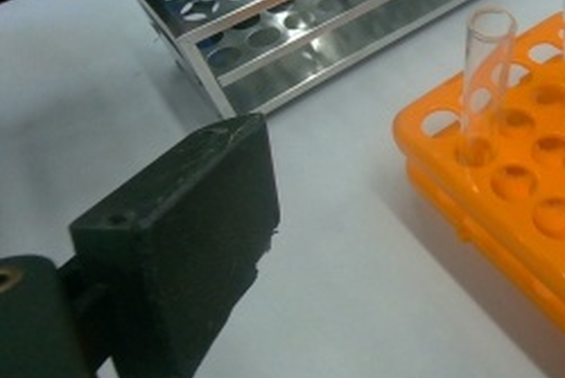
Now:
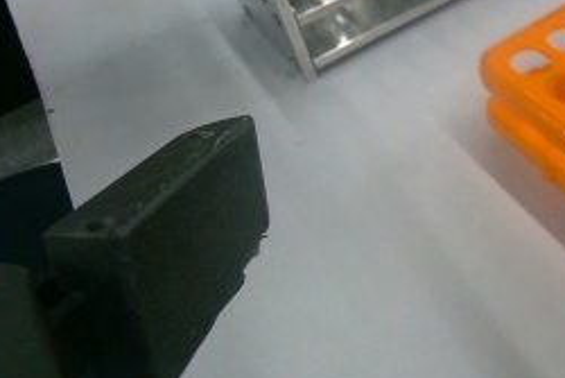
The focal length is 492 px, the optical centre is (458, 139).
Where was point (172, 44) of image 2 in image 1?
[101, 100]
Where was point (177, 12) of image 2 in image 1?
[108, 66]
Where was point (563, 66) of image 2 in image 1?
[471, 128]
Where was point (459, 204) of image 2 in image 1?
[380, 265]
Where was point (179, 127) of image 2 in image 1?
[102, 192]
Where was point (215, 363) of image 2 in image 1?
out of view
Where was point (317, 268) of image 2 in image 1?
[233, 340]
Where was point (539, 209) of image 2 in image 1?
[457, 267]
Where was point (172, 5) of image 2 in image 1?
[104, 59]
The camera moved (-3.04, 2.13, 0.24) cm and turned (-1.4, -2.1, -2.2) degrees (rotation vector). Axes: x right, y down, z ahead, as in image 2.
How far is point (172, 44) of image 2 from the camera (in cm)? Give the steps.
Match in image 1: (101, 100)
Lens distortion: small
Corrected for the turn = (101, 100) rotated by (1.4, 2.1, 2.2) degrees = (129, 76)
Shift in x = 129 - 172 = -43 px
Pixels from centre = 129 - 458 = -329 px
Depth = (focal length · move right - pixels from centre · move ahead) / shift = (492 · (-3.04) - (-329) · 0.24) / (-43) = (-1495.68 - (-78.96)) / (-43) = -1416.72 / (-43) = 32.9 cm
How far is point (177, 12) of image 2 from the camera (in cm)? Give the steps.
Match in image 1: (108, 66)
Lens distortion: small
Corrected for the turn = (108, 66) rotated by (1.4, 2.1, 2.2) degrees = (136, 43)
Shift in x = 136 - 177 = -41 px
Pixels from centre = 136 - 458 = -322 px
Depth = (focal length · move right - pixels from centre · move ahead) / shift = (492 · (-3.04) - (-322) · 0.24) / (-41) = (-1495.68 - (-77.28)) / (-41) = -1418.4 / (-41) = 34.6 cm
